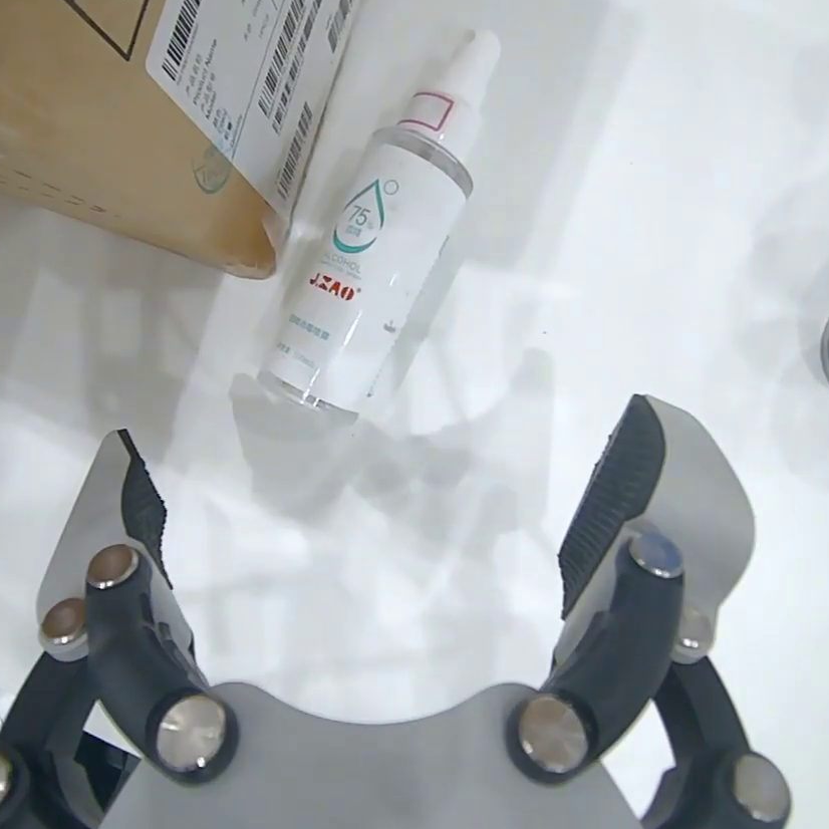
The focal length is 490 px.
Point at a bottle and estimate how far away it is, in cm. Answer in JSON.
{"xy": [361, 252], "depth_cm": 16.0}
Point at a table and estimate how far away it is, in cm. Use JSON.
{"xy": [669, 3], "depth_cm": 18.3}
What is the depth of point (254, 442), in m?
0.204
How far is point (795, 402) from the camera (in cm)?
18.3
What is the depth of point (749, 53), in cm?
18.1
